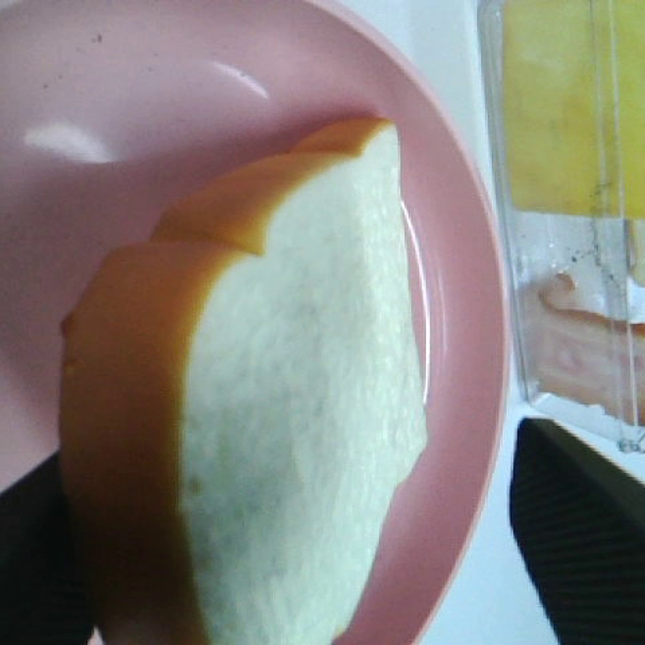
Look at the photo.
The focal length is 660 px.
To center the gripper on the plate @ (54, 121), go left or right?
The lateral correction needed for the plate @ (54, 121) is to the left.

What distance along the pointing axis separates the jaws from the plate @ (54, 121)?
The fingertips would draw level with the plate @ (54, 121) after a forward move of 47mm.

